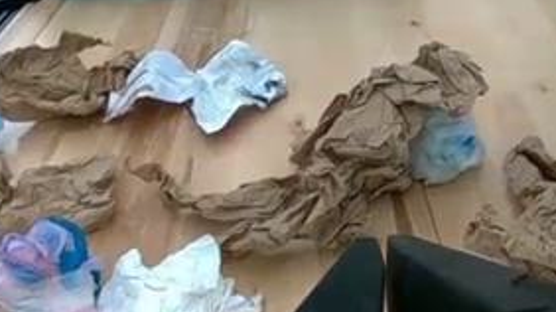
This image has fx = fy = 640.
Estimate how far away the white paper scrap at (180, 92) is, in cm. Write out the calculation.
Physical size ≈ 13.2 cm
Edge pixels: (107, 103), (284, 77)
Size in pixels = √((284 - 107)² + (103 - 77)²) = 179 px
Distance = focal length × physical size / size in pixels = 640 × 13.2 / 179 = 47.2 cm
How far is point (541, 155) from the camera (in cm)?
32.4
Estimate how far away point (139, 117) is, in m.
0.454
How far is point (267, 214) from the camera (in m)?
0.330
